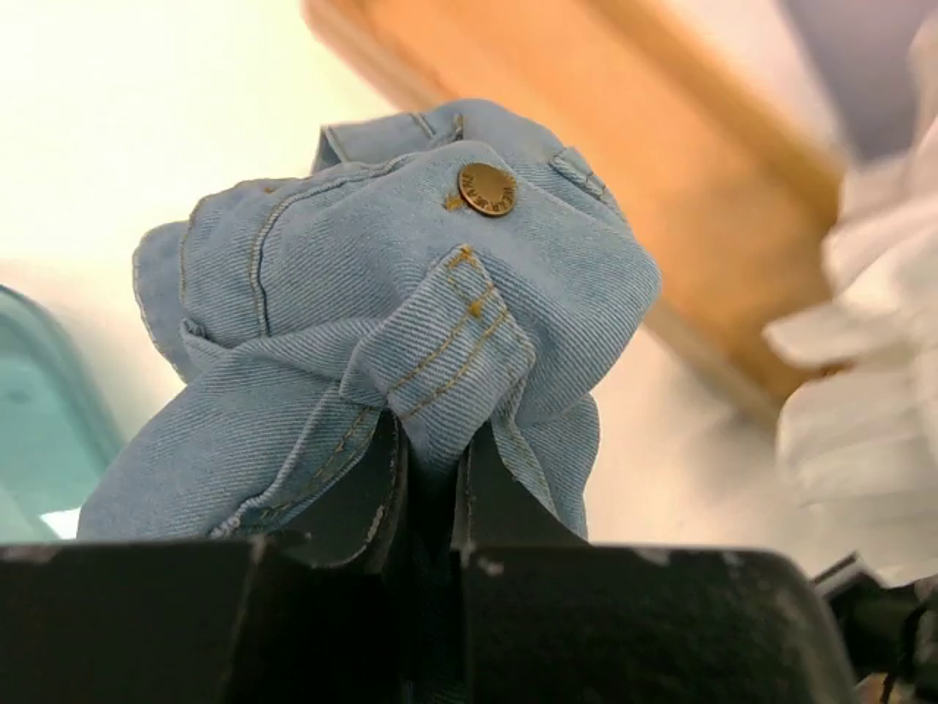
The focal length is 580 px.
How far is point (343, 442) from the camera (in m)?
0.121
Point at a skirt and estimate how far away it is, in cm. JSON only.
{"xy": [865, 380], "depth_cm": 30.5}
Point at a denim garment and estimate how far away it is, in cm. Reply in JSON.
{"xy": [394, 279], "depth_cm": 11.8}
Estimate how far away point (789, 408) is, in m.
0.330
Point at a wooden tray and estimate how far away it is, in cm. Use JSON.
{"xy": [645, 147], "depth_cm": 55.2}
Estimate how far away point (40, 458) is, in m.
0.380
